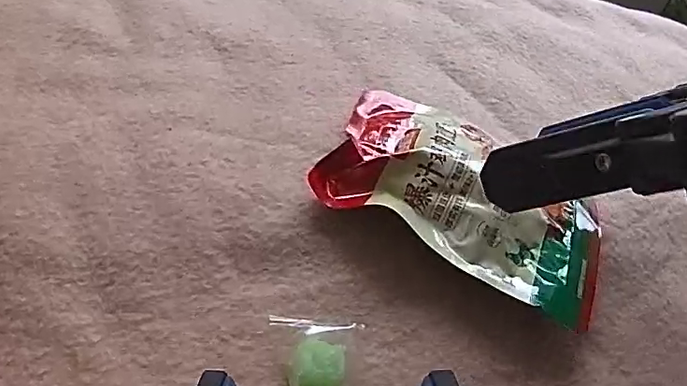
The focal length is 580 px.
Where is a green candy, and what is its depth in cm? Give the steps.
Pixel: (316, 366)
Endpoints: (288, 365), (344, 371)
Size in pixels = √((344 − 288)² + (371 − 365)²) = 56 px
Actual size ≈ 1.4 cm
Depth = focal length × actual size / size in pixels = 580 × 1.4 / 56 = 14.5 cm
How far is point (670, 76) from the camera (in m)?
0.306
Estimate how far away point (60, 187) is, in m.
0.157
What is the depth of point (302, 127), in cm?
19.5
